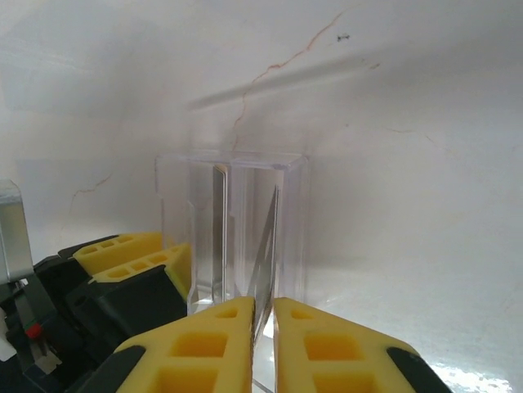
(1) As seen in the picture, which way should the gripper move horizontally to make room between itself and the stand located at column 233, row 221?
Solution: right
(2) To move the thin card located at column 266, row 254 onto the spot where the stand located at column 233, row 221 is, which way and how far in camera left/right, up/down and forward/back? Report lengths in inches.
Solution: left by 0.9 inches, then up by 0.7 inches, then forward by 0.5 inches
